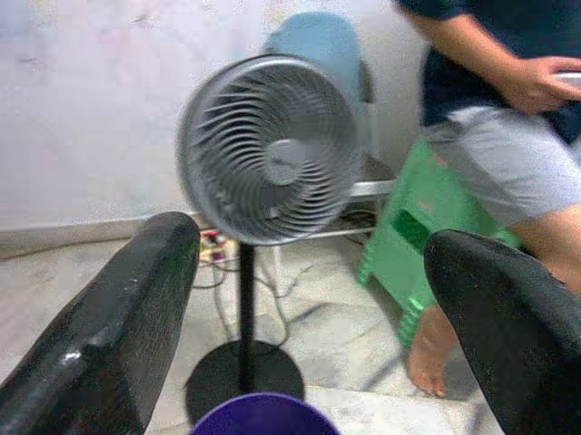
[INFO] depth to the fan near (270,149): 47.4 centimetres
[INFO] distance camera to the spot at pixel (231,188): 48.4 centimetres
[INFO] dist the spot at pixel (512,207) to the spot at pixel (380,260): 48.8 centimetres
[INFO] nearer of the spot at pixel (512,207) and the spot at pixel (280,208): The spot at pixel (280,208)
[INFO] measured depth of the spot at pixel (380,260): 114.4 centimetres
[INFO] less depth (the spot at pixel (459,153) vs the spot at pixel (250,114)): The spot at pixel (250,114)
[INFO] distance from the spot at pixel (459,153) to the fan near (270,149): 49.4 centimetres
